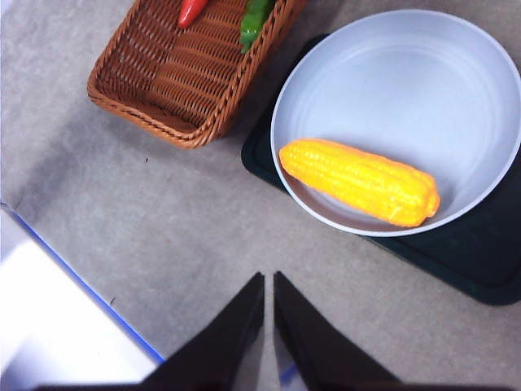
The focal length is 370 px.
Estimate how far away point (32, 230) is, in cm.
47.1
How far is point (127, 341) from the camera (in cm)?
36.8
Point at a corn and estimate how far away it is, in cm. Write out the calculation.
Pixel: (359, 181)
Edges: (279, 151), (438, 209)
Apparent size = √((438 − 279)² + (209 − 151)²) = 169 px
Real size ≈ 13.5 cm
Distance = focal length × real size / apparent size = 370 × 13.5 / 169 = 29.6 cm
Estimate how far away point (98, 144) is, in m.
0.47
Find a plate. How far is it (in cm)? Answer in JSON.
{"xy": [456, 73], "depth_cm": 31.2}
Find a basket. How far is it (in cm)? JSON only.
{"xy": [175, 77], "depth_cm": 43.6}
